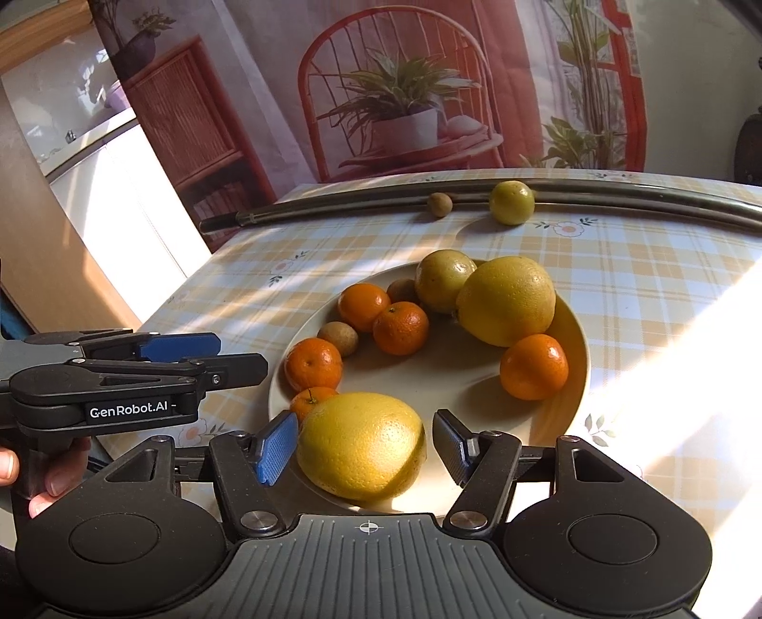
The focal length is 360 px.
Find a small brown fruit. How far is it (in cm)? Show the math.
Pixel: (339, 334)
Edges: (325, 324), (356, 349)
Size in the image = sqrt((356 - 325)**2 + (349 - 324)**2) = 40 px
Actual size ~ 2.8 cm
Depth = focal length * actual size / size in the image = 360 * 2.8 / 40 = 25.2 cm
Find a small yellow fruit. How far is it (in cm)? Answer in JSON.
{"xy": [512, 201], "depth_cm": 30.7}
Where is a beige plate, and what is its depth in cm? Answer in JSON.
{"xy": [453, 373], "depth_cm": 21.5}
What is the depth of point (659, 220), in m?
0.257
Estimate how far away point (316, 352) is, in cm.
22.4
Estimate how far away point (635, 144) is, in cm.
65.9
